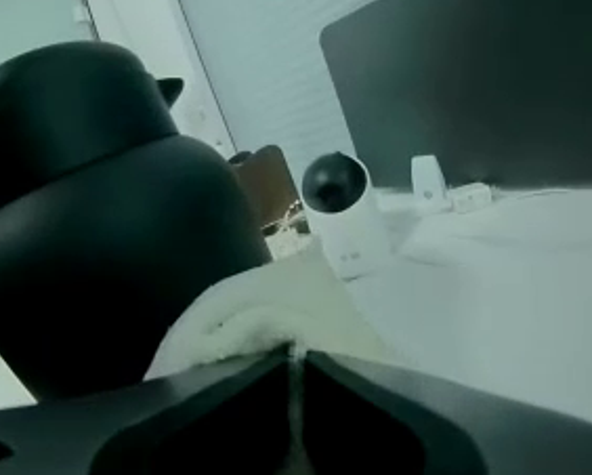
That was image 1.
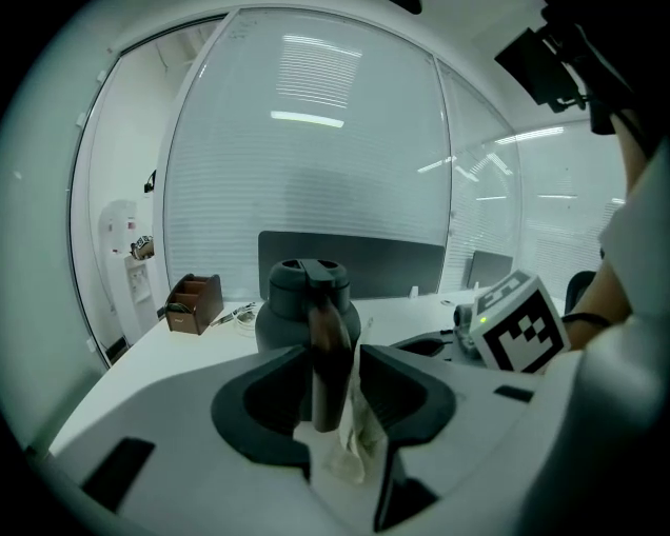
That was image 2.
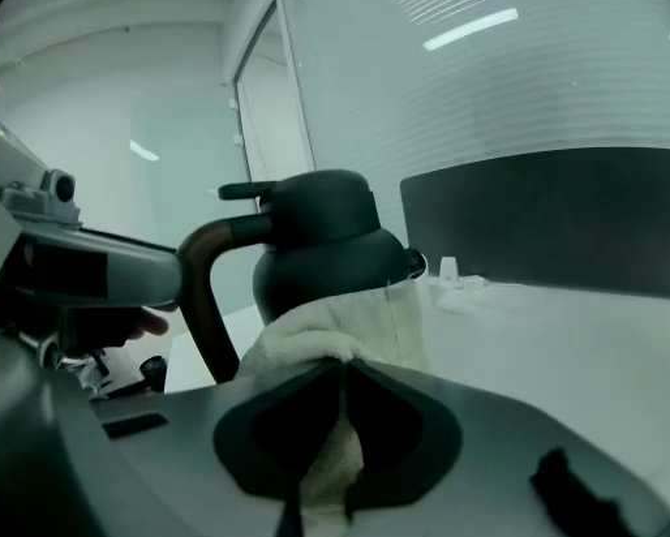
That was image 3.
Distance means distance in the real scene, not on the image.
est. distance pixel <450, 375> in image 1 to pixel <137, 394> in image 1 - 0.176m
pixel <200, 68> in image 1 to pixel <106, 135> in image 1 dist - 0.683m
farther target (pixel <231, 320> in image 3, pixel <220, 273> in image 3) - pixel <220, 273> in image 3
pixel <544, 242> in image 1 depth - 0.236m
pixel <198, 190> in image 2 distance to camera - 0.414m
